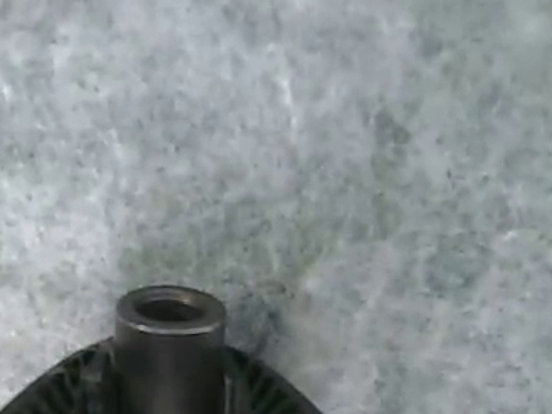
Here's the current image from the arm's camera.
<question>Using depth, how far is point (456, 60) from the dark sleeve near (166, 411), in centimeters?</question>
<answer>7.8 cm.</answer>
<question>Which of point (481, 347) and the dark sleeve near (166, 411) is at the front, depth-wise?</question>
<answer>The dark sleeve near (166, 411).</answer>
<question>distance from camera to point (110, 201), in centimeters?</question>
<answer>11.9 cm.</answer>
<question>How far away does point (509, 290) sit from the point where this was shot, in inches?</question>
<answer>5.1 in.</answer>
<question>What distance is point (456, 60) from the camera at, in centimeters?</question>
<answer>12.3 cm.</answer>
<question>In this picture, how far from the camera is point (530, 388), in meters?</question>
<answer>0.134 m.</answer>
